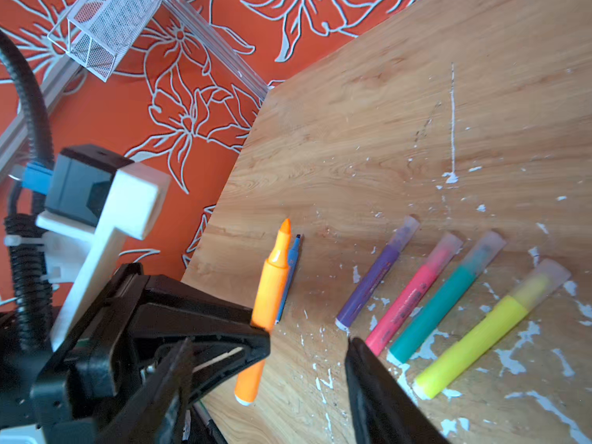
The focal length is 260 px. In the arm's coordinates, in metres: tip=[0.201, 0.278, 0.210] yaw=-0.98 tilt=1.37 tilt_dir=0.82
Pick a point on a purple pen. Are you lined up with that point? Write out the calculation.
Purple pen: at (389, 254)
Where the gripper would land, going straight down: (470, 420)
Offset right in the picture ≈ -0.007 m
Offset up in the picture ≈ 0.130 m
Picture right, in the arm's axes = (cos(yaw), sin(yaw)) = (cos(-0.98), sin(-0.98)) = (0.557, -0.830)
Picture up, in the arm's axes = (-sin(yaw), cos(yaw)) = (0.830, 0.557)
Move = offset right × picture right + offset up × picture up = -0.007 × (0.557, -0.830) + 0.130 × (0.830, 0.557) = (0.104, 0.078) m
New position = tip + move = (0.201, 0.278) + (0.104, 0.078) = (0.305, 0.356) m
Distance to move = √(0.104² + 0.078²) = 0.130 m
Lined up (within 0.02 m)? 0.130 ≥ 0.02, so no
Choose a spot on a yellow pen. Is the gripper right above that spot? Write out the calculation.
Yellow pen: at (548, 275)
Where the gripper would land, going straight down: (470, 420)
Offset right in the picture ≈ 0.089 m
Offset up in the picture ≈ 0.064 m
Picture right, in the arm's axes = (cos(yaw), sin(yaw)) = (cos(-0.98), sin(-0.98)) = (0.557, -0.830)
Picture up, in the arm's axes = (-sin(yaw), cos(yaw)) = (0.830, 0.557)
Move = offset right × picture right + offset up × picture up = 0.089 × (0.557, -0.830) + 0.064 × (0.830, 0.557) = (0.103, -0.038) m
New position = tip + move = (0.201, 0.278) + (0.103, -0.038) = (0.304, 0.240) m
Distance to move = √(0.103² + (-0.038)²) = 0.110 m
Lined up (within 0.02 m)? 0.110 ≥ 0.02, so no
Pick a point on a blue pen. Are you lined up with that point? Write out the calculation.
Blue pen: at (295, 255)
Where the gripper would land, going straight down: (470, 420)
Offset right in the picture ≈ -0.133 m
Offset up in the picture ≈ 0.194 m
Picture right, in the arm's axes = (cos(yaw), sin(yaw)) = (cos(-0.98), sin(-0.98)) = (0.557, -0.830)
Picture up, in the arm's axes = (-sin(yaw), cos(yaw)) = (0.830, 0.557)
Move = offset right × picture right + offset up × picture up = -0.133 × (0.557, -0.830) + 0.194 × (0.830, 0.557) = (0.087, 0.218) m
New position = tip + move = (0.201, 0.278) + (0.087, 0.218) = (0.288, 0.496) m
Distance to move = √(0.087² + 0.218²) = 0.235 m
Lined up (within 0.02 m)? 0.235 ≥ 0.02, so no
